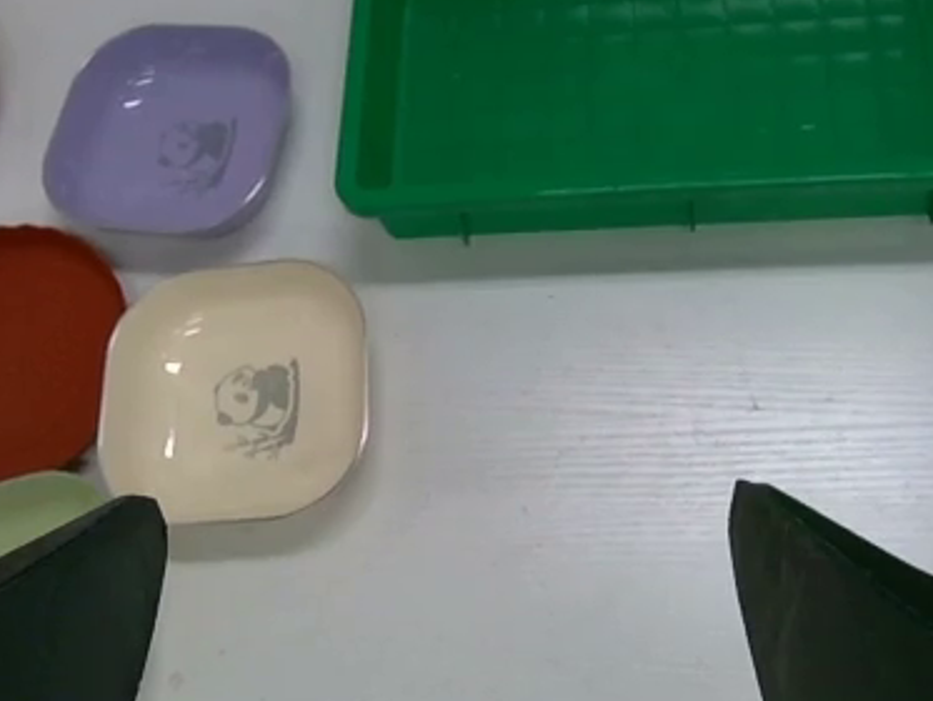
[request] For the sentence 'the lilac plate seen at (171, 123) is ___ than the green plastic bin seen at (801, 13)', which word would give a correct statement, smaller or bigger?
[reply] smaller
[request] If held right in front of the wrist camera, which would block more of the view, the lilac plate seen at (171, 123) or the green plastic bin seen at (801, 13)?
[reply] the green plastic bin
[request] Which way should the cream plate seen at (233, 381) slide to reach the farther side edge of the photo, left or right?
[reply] right
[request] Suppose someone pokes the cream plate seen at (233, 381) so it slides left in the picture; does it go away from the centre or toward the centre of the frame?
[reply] away from the centre
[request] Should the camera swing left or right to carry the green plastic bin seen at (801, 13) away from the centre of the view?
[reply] left
